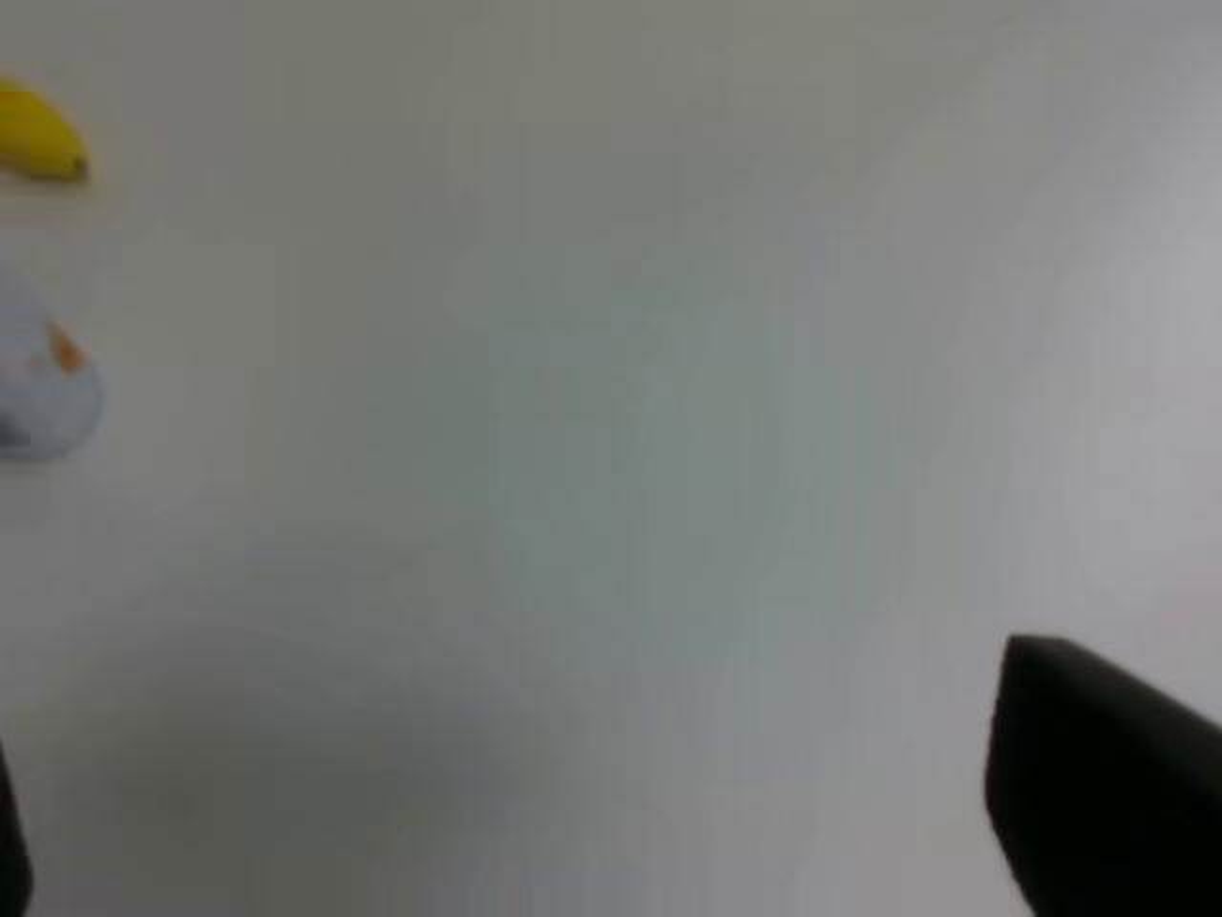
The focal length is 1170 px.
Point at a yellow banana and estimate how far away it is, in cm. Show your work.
Location: (41, 136)
Opposite edges: (44, 98), (44, 180)
Size in pixels = 180 - 98 = 82 px
True size ~ 3.3 cm
Depth = focal length * true size / size in pixels = 1170 * 3.3 / 82 = 47.1 cm
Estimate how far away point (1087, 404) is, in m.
0.42
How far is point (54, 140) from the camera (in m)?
0.48
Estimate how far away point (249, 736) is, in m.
0.39
